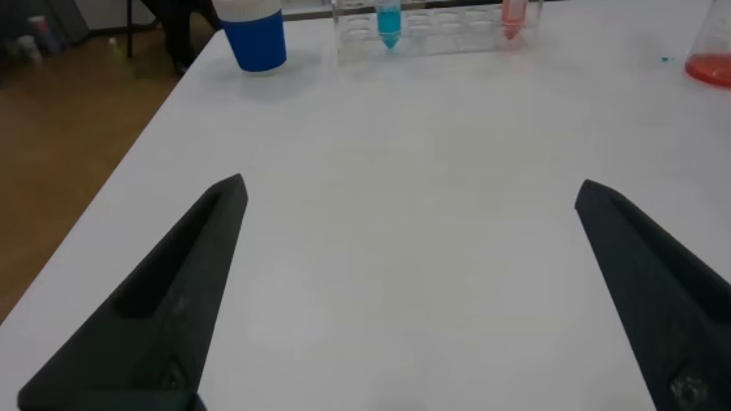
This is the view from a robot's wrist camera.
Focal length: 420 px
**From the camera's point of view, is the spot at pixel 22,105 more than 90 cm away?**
yep

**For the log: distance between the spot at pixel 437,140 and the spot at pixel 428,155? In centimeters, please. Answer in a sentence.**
The Euclidean distance from the spot at pixel 437,140 to the spot at pixel 428,155 measures 2.3 cm.

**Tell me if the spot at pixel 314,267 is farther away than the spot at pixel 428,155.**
nope

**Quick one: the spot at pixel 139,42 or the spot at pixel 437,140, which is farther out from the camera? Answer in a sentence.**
Of the spot at pixel 437,140 and the spot at pixel 139,42, the one with the larger depth is the spot at pixel 139,42.

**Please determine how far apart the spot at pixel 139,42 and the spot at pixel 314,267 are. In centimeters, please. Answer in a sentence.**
A straight line from the spot at pixel 139,42 to the spot at pixel 314,267 would be 294.9 cm long.

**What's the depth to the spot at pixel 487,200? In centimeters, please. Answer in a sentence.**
The range from the camera to the spot at pixel 487,200 is 31.9 cm.

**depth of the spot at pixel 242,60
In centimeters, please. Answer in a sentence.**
Seen from the camera, the spot at pixel 242,60 lies at a depth of 50.0 cm.

